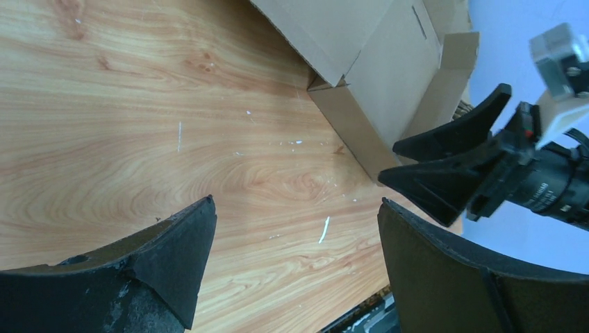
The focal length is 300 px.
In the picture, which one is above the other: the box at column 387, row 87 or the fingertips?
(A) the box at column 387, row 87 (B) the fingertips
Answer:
(A)
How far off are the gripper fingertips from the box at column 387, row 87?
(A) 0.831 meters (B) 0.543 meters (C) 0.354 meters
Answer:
(C)
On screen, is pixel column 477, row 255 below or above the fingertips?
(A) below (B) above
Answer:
(A)
